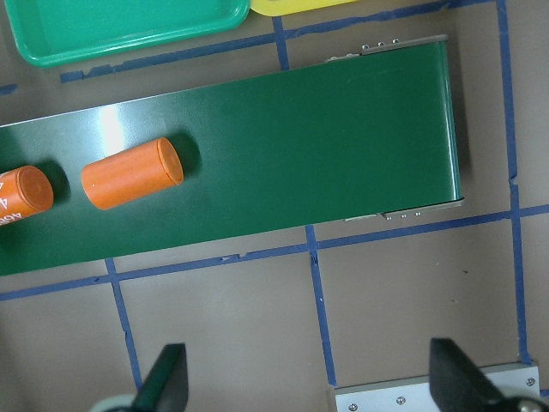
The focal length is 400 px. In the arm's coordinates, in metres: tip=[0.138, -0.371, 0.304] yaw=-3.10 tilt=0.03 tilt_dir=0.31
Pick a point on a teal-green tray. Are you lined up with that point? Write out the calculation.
Teal-green tray: pixel (56, 32)
Going straight down, the gripper lands at: (295, 223)
Offset right in the image ≈ -0.258 m
Offset up in the image ≈ 0.219 m
Image right, in the arm's axes = (cos(yaw), sin(yaw)) = (cos(-3.10), sin(-3.10)) = (-0.999, -0.042)
Image up, in the arm's axes = (-sin(yaw), cos(yaw)) = (0.042, -0.999)
Move = offset right × image right + offset up × image up = -0.258 × (-0.999, -0.042) + 0.219 × (0.042, -0.999) = (0.267, -0.208) m
Target = tip + move = (0.138, -0.371) + (0.267, -0.208) = (0.405, -0.579) m
Distance to move = √(0.267² + (-0.208)²) = 0.338 m
Lined up (within 0.02 m)? 0.338 ≥ 0.02, so no
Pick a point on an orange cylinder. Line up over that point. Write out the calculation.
Orange cylinder: pixel (146, 169)
Going straight down, the gripper lands at: (295, 223)
Offset right in the image ≈ -0.136 m
Offset up in the image ≈ 0.070 m
Image right, in the arm's axes = (cos(yaw), sin(yaw)) = (cos(-3.10), sin(-3.10)) = (-0.999, -0.042)
Image up, in the arm's axes = (-sin(yaw), cos(yaw)) = (0.042, -0.999)
Move = offset right × image right + offset up × image up = -0.136 × (-0.999, -0.042) + 0.070 × (0.042, -0.999) = (0.139, -0.064) m
Target = tip + move = (0.138, -0.371) + (0.139, -0.064) = (0.277, -0.435) m
Distance to move = √(0.139² + (-0.064)²) = 0.153 m
Lined up already (within 0.02 m)? 0.153 ≥ 0.02, so no
